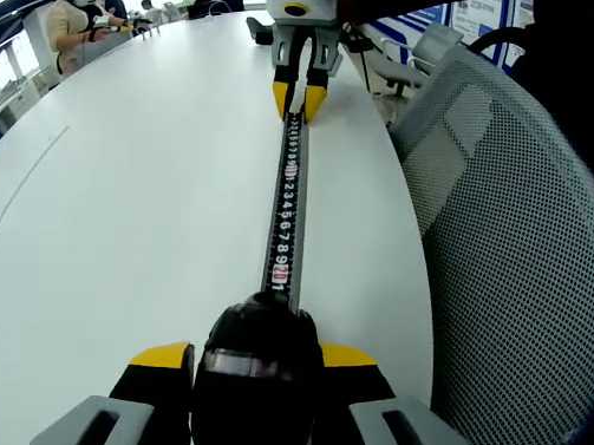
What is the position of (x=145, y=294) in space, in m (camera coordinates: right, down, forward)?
(-0.114, 0.055, 0.160)

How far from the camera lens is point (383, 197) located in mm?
234

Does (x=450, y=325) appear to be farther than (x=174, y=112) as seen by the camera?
No

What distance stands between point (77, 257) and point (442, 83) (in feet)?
1.41

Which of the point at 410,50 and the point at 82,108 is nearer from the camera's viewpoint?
the point at 82,108

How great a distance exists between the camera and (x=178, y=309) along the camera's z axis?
0.16 meters

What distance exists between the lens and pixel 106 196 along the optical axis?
21.5 centimetres

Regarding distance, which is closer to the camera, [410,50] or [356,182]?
[356,182]

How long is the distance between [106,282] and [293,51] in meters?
0.32

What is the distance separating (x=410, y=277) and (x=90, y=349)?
0.26m

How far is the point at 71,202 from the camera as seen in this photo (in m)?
0.21

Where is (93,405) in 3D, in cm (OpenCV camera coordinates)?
(-5.6, 5.4, 3.9)

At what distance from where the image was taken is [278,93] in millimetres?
278

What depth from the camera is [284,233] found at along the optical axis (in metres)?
0.20

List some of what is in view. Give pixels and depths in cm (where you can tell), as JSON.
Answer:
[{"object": "blade", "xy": [288, 195], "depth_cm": 22.0}, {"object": "grey mesh chair", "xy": [514, 262]}]

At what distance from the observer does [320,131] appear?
0.29 m

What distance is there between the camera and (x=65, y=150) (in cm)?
27.3

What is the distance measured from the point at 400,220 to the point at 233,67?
43.7 cm
